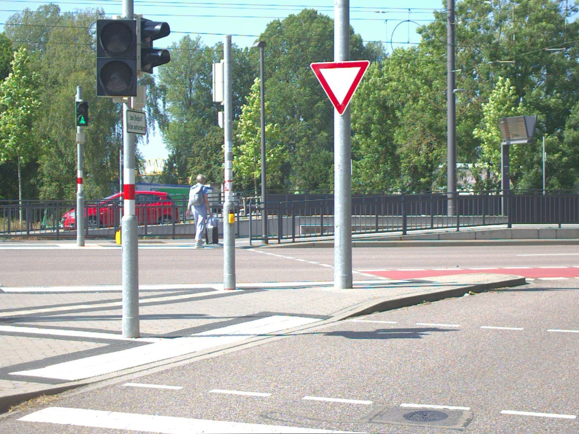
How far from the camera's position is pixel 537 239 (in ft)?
98.1

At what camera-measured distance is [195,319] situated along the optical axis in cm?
1388

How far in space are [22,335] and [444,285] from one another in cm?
721

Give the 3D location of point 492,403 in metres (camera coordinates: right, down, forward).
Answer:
(1.48, 1.35, 9.02)

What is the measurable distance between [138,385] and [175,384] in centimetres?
33

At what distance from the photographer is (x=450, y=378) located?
9.98m

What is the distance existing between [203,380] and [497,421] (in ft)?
8.25

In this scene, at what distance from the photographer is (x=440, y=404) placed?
8.80m

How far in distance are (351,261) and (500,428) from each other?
596 inches

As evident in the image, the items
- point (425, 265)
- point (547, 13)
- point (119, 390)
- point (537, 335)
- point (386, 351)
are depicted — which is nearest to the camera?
point (119, 390)

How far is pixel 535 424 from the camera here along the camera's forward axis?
8153 millimetres

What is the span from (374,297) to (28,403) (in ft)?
27.0

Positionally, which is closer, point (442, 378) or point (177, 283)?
point (442, 378)

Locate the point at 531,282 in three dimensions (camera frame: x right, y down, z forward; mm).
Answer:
(3708, 994, 18957)

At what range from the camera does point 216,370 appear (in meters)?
10.2

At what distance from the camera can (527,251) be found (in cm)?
2691

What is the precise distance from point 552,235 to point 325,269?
11.0 meters

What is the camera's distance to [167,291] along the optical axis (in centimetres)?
1687

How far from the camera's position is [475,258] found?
24150mm

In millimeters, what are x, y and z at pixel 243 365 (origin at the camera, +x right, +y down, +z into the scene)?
(-387, 1240, 10410)

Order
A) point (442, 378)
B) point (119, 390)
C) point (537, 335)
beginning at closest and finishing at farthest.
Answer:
point (119, 390) < point (442, 378) < point (537, 335)

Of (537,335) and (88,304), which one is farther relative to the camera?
(88,304)

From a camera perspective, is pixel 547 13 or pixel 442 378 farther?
pixel 547 13
